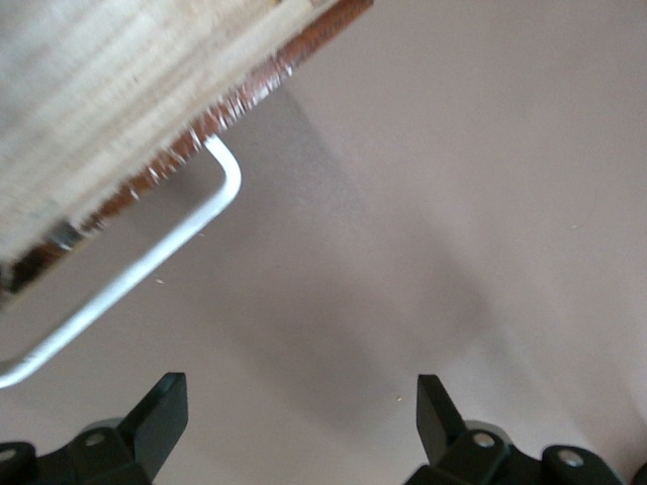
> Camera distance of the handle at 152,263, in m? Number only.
0.338
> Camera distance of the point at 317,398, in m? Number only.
0.444
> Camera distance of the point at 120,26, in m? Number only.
0.192
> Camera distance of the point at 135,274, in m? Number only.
0.337
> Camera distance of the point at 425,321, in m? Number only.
0.456
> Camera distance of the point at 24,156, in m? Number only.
0.192
